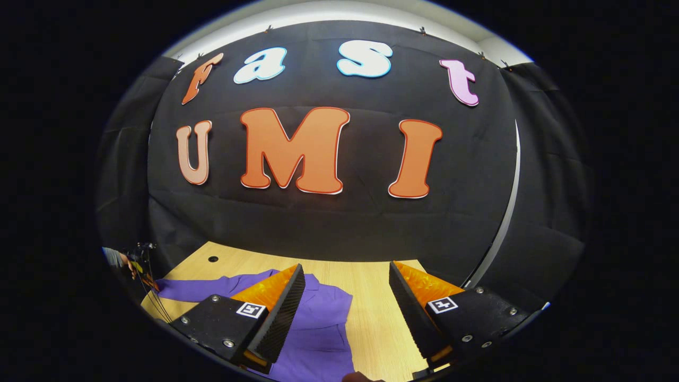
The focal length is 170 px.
What's the depth to the surface at 386,265?
About 0.705 meters.
Camera distance of the surface at 337,276?
About 0.616 meters.
Give an estimate of the distance between the surface at 284,96 and the surface at 386,265.
About 0.860 meters.
quick q: the surface at 318,260 under 0.29 meters from the cam? Answer yes or no.
No.
Distance from camera: which is greater, the surface at 321,153 or the surface at 368,283?
The surface at 368,283.
Depth to the surface at 319,305, please.
About 0.435 meters.
Now find how far the surface at 368,283 is from the surface at 319,305.
About 0.233 meters.
